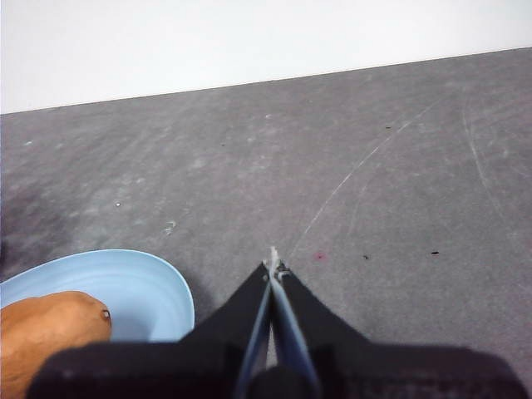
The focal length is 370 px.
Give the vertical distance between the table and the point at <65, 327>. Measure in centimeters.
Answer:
~5.5 cm
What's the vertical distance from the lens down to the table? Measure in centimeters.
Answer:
~21.5 cm
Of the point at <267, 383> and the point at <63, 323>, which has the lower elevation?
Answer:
The point at <63, 323>
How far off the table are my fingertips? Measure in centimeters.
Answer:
~12.1 cm
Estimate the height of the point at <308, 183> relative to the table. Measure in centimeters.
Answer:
~0.0 cm
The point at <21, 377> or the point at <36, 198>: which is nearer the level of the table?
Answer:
The point at <36, 198>
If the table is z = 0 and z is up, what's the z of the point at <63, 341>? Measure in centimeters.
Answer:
~5.1 cm
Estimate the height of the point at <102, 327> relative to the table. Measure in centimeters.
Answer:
~4.0 cm
